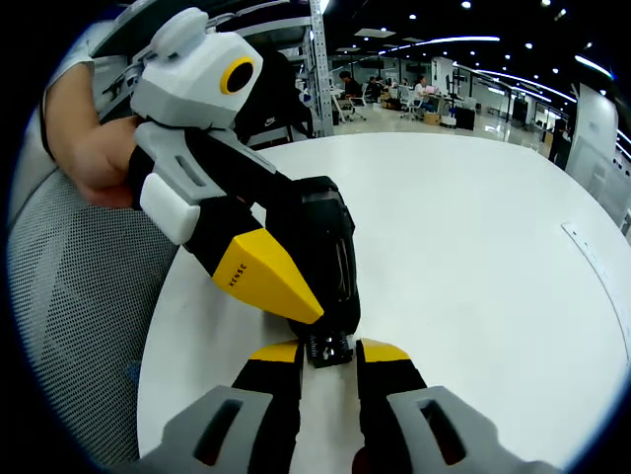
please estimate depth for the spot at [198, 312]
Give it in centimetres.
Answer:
Maybe 15.4 centimetres.
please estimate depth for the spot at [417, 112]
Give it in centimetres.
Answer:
Maybe 367.0 centimetres.
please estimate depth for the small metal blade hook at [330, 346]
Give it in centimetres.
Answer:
Maybe 11.4 centimetres.
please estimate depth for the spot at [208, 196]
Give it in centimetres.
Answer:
Maybe 7.5 centimetres.
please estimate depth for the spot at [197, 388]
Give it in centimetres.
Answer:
Maybe 10.3 centimetres.
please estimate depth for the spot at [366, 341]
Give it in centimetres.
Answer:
Maybe 10.0 centimetres.
